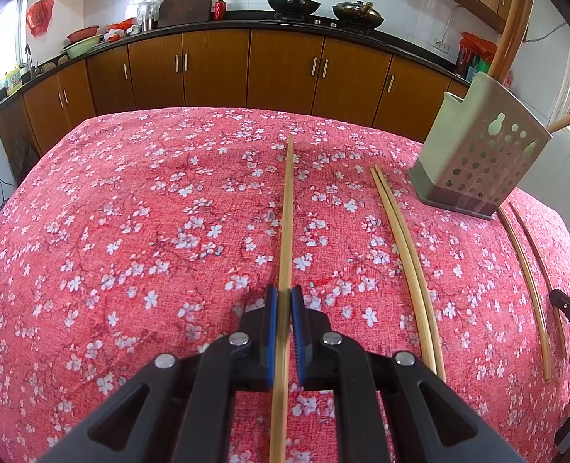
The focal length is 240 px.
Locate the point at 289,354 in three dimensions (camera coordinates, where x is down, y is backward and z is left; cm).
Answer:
(6.2, -10.9, -0.2)

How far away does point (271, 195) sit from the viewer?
0.590ft

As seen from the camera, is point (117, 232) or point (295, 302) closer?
point (295, 302)

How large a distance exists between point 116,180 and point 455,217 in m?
0.337

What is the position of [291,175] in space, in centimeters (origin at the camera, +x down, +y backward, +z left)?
(-4.7, -19.6, -0.5)

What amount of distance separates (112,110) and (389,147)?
1.790 m

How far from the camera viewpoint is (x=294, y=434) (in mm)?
82

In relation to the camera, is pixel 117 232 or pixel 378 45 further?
pixel 378 45

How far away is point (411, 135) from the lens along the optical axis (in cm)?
130.8

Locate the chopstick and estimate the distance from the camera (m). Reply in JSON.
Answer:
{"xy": [285, 223], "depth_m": 0.160}

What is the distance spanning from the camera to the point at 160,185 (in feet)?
0.570

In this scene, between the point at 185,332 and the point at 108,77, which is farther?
the point at 108,77

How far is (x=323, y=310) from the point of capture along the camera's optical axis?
12.7 centimetres

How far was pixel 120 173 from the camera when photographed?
0.584ft

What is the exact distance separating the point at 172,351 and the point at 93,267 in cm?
8.2

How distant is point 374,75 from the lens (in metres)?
1.043

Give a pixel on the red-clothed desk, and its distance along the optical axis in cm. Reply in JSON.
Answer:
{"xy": [128, 235], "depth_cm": 13.9}

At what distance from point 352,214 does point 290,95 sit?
1259 millimetres

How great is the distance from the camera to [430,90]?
103.8cm
